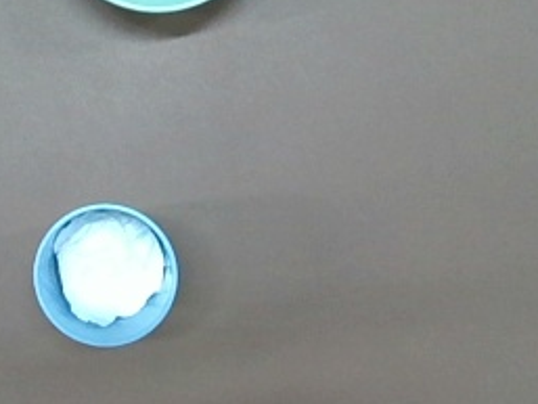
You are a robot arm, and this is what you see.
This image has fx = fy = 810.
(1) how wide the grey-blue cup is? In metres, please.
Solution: Approximately 0.089 m.
